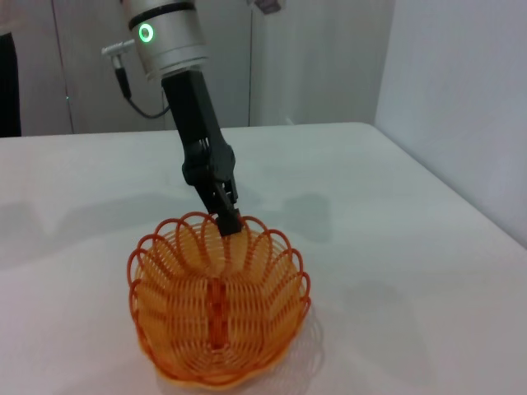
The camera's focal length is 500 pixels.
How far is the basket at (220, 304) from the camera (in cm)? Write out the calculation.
Actual span: about 15.1 cm
Opposite edges: (129, 300), (310, 300)
Span in pixels = 310 - 129 = 181 px
Distance = focal length * actual span / span in pixels = 500 * 15.1 / 181 = 41.7 cm
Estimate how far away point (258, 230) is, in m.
0.546
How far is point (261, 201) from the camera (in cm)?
60.1
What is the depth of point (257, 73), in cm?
234.0
